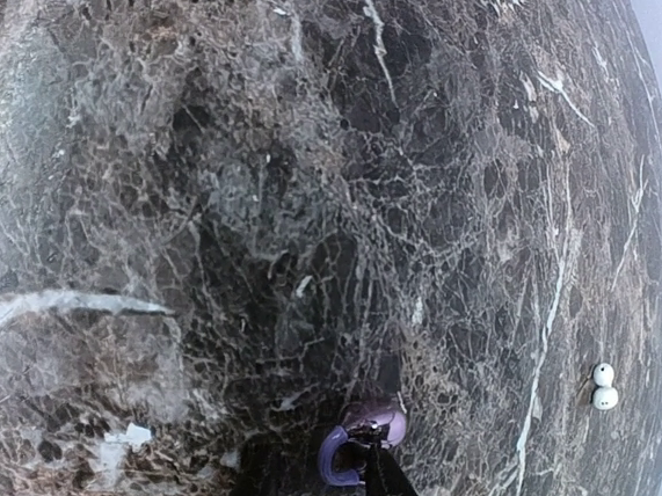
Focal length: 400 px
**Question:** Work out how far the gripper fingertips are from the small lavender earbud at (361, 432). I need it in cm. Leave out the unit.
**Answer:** 1.5

